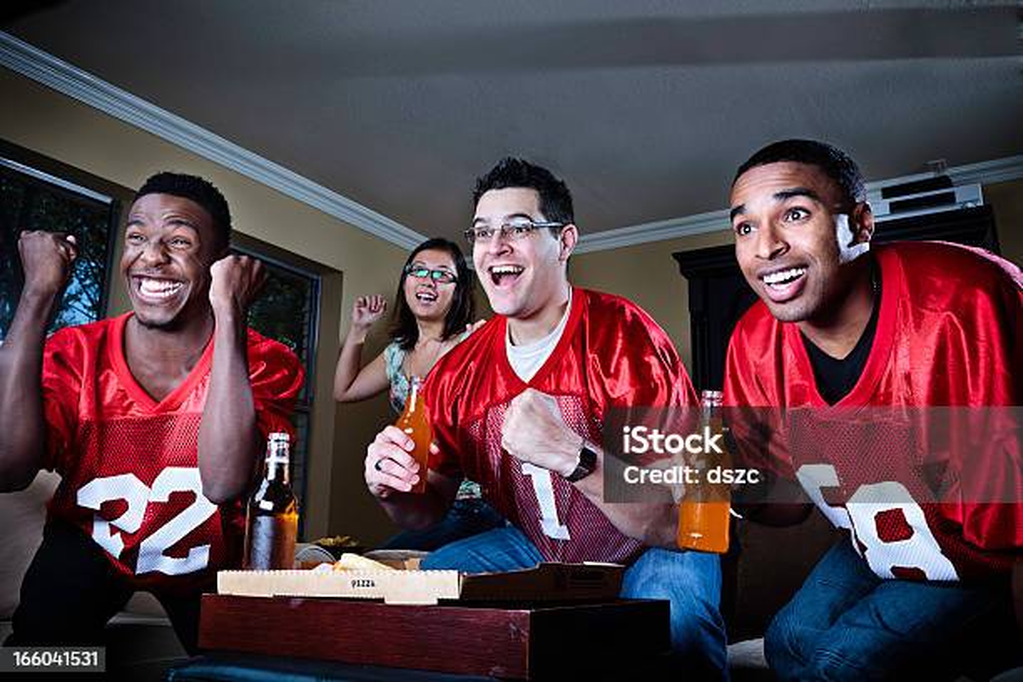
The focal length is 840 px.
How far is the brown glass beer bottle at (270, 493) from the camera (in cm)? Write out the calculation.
Endpoints: (277, 431), (269, 570)
Actual span ≈ 26.4 cm
Span in the image = √((277 - 269)² + (570 - 431)²) = 139 px
Distance = focal length · actual span / span in the image = 840 · 26.4 / 139 = 159.5 cm
